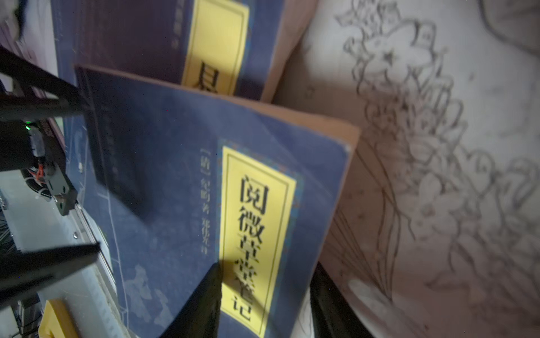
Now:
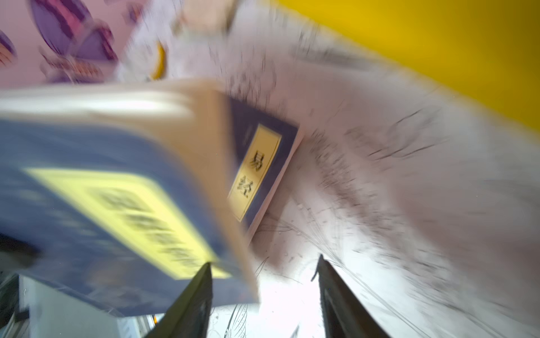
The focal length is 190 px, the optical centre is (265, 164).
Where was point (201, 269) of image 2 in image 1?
moved
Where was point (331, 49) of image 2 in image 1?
out of view
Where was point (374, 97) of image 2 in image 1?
out of view
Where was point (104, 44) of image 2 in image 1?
out of view
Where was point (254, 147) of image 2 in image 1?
[197, 36]
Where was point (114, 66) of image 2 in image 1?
out of view
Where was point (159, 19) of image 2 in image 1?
out of view
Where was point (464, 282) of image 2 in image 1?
out of view
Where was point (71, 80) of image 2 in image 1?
out of view
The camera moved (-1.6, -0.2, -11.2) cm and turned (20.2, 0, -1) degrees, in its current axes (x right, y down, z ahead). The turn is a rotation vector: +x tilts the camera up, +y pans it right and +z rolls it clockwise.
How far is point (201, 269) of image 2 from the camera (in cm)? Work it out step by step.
Same point in image 1: it moved, so can't triangulate
Depth ≈ 8.6 cm
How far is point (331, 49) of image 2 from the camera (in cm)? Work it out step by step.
Same point in image 1: out of view, so can't triangulate
Depth ≈ 20.3 cm
